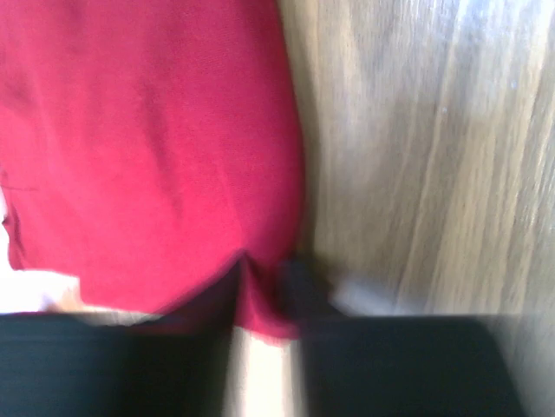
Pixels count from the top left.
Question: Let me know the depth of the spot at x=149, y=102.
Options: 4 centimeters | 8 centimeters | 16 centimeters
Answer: 16 centimeters

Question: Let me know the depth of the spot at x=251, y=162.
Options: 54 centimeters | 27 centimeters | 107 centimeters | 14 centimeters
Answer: 14 centimeters

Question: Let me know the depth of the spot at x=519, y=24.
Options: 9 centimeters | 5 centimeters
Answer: 9 centimeters

